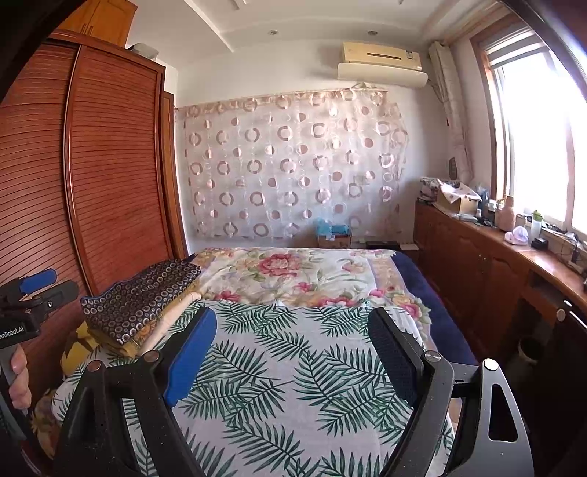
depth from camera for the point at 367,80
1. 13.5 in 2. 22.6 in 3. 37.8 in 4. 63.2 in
4
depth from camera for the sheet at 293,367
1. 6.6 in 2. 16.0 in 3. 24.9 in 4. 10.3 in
2
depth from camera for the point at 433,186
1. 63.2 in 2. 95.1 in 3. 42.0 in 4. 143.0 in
1
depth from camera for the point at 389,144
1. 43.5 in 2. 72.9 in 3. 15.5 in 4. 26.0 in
2
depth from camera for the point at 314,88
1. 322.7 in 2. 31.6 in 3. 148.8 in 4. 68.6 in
4
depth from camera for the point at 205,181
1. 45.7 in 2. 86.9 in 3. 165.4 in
2
